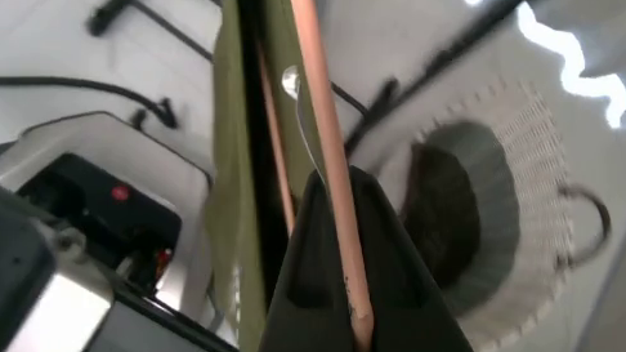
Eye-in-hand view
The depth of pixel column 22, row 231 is 14 in.
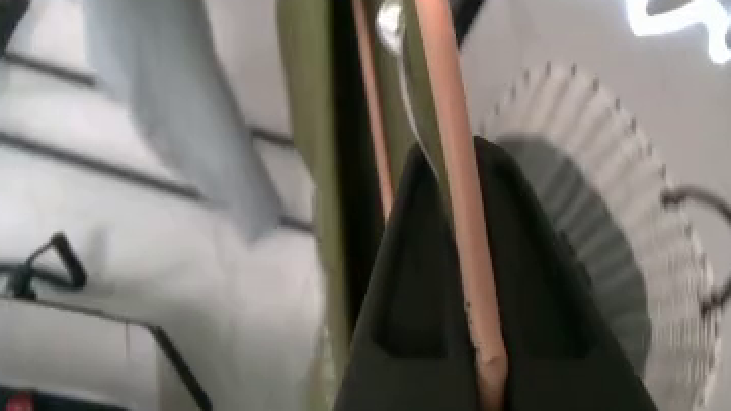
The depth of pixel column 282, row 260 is 46 in.
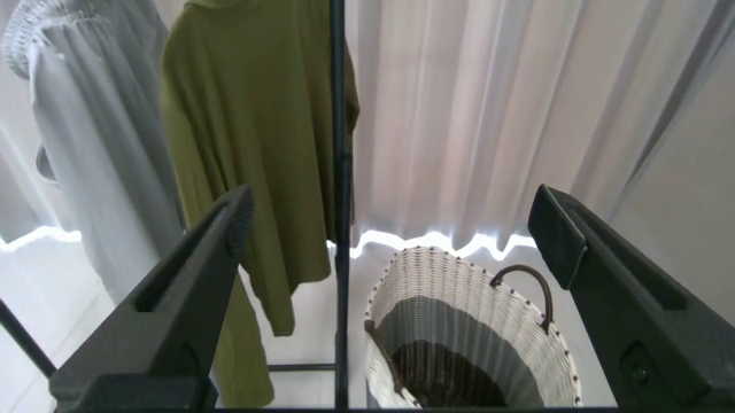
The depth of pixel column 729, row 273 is 35 in.
